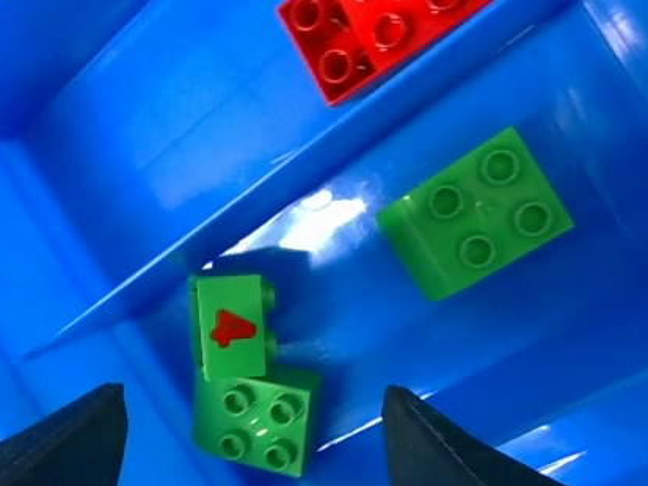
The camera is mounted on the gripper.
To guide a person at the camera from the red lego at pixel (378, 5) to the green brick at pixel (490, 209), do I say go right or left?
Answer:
right
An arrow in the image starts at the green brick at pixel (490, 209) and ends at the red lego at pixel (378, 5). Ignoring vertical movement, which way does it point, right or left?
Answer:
left
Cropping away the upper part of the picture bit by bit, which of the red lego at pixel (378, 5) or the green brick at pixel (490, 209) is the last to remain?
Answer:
the green brick
